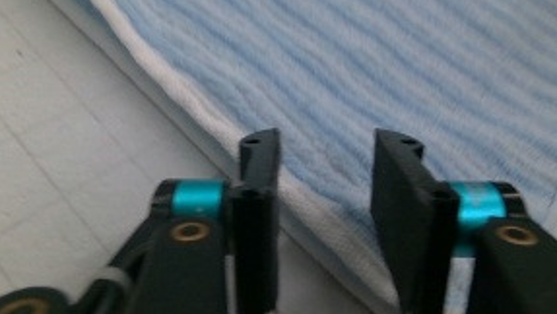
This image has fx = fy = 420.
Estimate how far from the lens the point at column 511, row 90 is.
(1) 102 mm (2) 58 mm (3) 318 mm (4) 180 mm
4

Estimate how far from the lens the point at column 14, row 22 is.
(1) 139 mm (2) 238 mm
1

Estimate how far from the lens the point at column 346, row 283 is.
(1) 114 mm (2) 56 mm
1

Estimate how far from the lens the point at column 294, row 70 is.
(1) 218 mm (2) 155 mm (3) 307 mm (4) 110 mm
2

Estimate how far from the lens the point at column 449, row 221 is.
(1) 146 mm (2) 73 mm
2

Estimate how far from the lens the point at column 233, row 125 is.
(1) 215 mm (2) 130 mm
2

